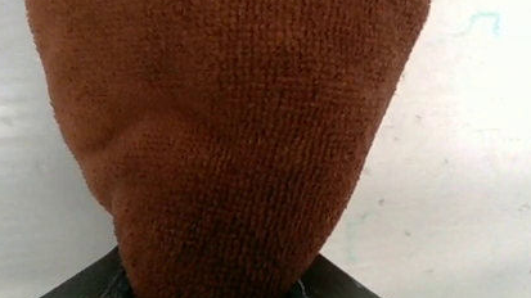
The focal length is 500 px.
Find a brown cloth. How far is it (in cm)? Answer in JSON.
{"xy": [228, 19], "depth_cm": 7.9}
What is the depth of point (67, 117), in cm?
9.4
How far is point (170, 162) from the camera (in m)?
0.085
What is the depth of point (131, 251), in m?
0.091
